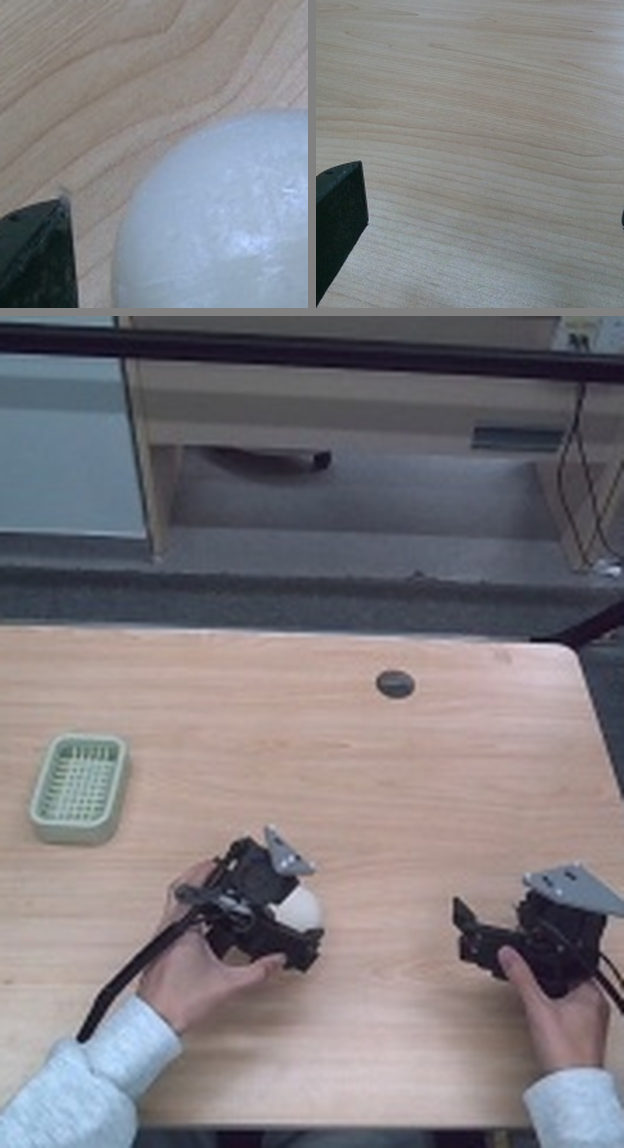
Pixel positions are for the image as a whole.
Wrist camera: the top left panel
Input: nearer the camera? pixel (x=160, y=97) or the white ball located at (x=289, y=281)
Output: Pretty sure it's the white ball located at (x=289, y=281).
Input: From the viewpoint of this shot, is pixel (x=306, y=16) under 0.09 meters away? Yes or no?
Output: No
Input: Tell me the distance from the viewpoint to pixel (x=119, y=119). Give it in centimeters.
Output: 14.9 centimeters from the camera.
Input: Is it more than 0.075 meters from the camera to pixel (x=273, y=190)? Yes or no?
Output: Yes
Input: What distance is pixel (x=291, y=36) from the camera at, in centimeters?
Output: It's 15.1 centimeters away.
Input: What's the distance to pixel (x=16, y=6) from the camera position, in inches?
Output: I'd say 6.6 inches.
